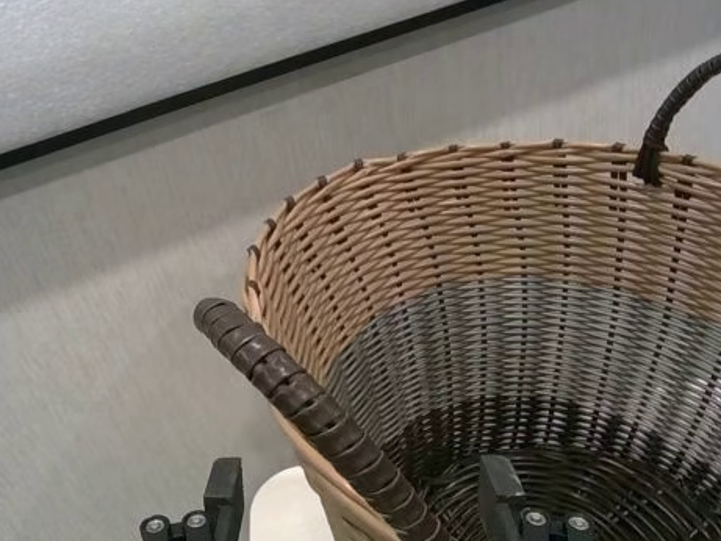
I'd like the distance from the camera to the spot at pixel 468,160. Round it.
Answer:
The depth is 0.48m.
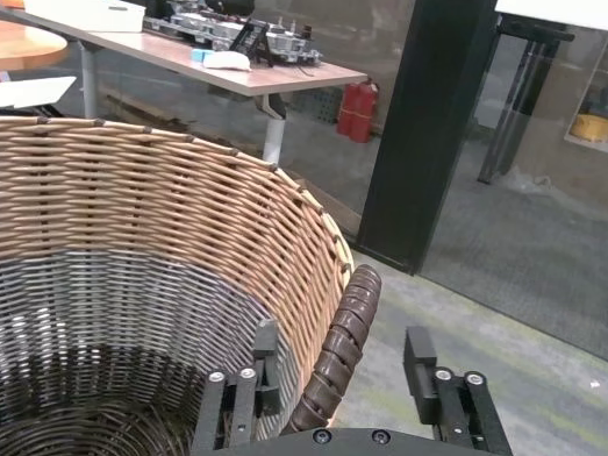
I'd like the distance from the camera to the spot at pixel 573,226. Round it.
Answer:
The depth is 1.56m.
